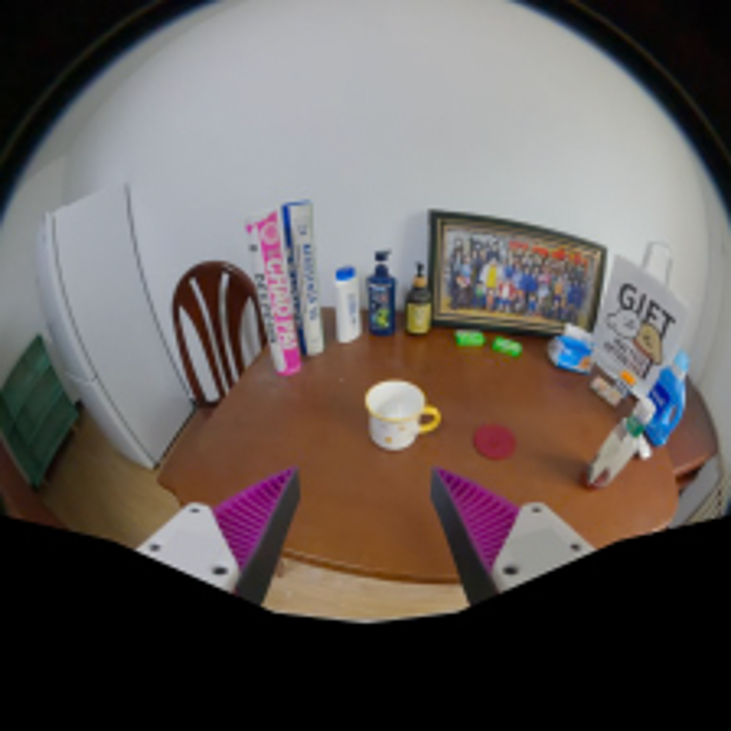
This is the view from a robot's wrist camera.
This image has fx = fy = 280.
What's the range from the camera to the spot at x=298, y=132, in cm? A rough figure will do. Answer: About 62 centimetres.
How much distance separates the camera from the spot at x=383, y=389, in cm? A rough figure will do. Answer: About 51 centimetres.
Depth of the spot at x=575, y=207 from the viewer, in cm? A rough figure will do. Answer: About 61 centimetres.
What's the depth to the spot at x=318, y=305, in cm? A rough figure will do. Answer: About 68 centimetres.
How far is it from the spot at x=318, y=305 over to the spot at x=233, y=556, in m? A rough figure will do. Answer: About 0.65 metres.
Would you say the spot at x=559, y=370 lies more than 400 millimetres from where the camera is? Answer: Yes.
